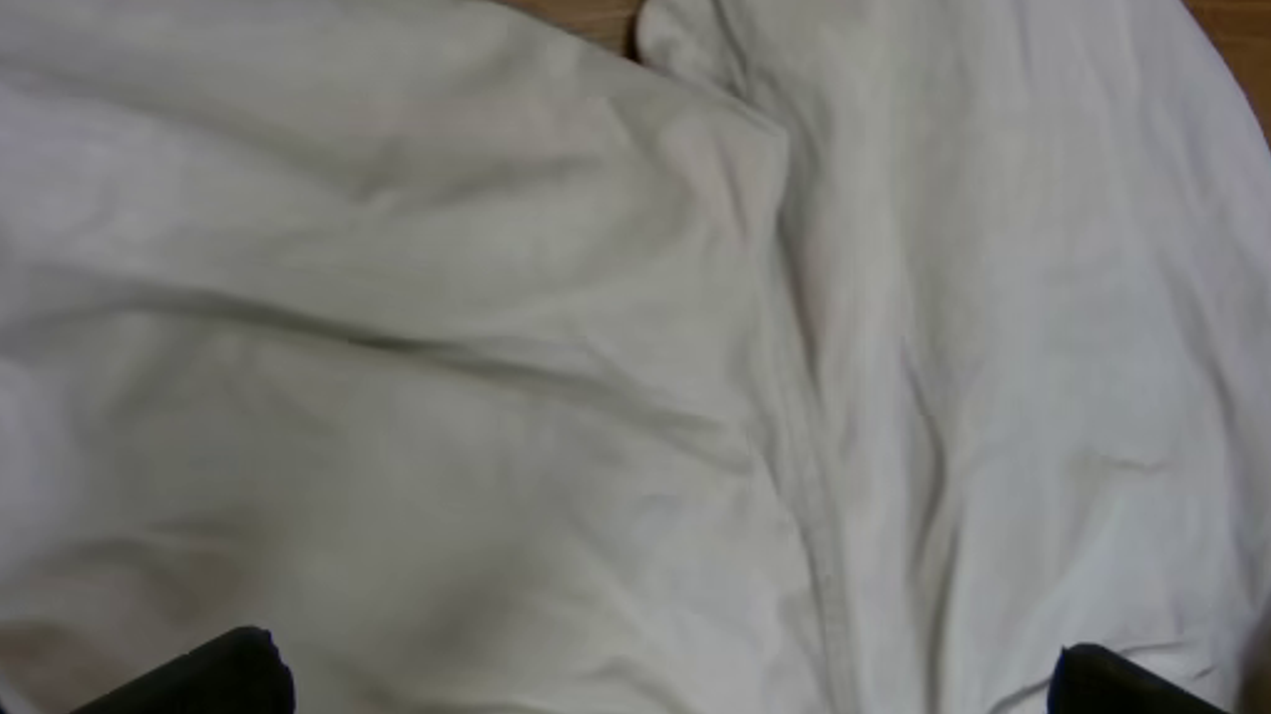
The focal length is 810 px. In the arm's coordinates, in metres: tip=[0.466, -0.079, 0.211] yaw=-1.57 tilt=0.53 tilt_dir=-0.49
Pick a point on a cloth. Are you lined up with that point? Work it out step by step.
Cloth: at (702, 394)
Going straight down, the gripper lands at: (515, 476)
Offset right in the image: about 0.074 m
Offset up in the image: about 0.032 m
Image right, in the arm's axes = (cos(yaw), sin(yaw)) = (cos(-1.57), sin(-1.57)) = (0.001, -1.000)
Image up, in the arm's axes = (-sin(yaw), cos(yaw)) = (1.000, 0.001)
Move = offset right * image right + offset up * image up = 0.074 * (0.001, -1.000) + 0.032 * (1.000, 0.001) = (0.032, -0.074) m
New position = tip + move = (0.466, -0.079) + (0.032, -0.074) = (0.498, -0.153) m
Distance to move = sqrt(0.032^2 + (-0.074)^2) = 0.081 m
Lined up (within 0.02 m)? 0.081 >= 0.02, so no
